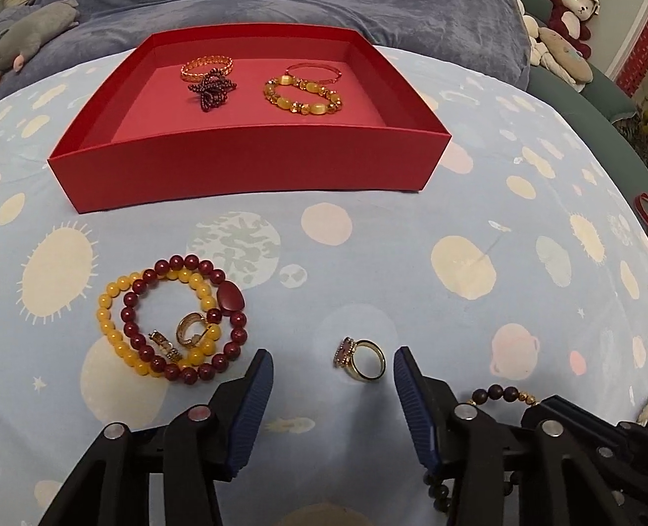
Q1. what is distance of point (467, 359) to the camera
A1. 142 mm

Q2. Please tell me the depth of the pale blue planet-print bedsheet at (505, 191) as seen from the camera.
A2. 230 mm

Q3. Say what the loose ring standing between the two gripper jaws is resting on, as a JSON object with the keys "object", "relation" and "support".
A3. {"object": "ring", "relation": "on", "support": "patterned cloth"}

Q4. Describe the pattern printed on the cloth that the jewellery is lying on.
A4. planets, suns and stars

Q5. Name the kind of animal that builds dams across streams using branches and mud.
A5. beaver

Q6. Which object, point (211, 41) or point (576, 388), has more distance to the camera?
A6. Point (211, 41)

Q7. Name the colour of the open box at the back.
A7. red

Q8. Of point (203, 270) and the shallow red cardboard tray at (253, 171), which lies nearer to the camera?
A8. Point (203, 270)

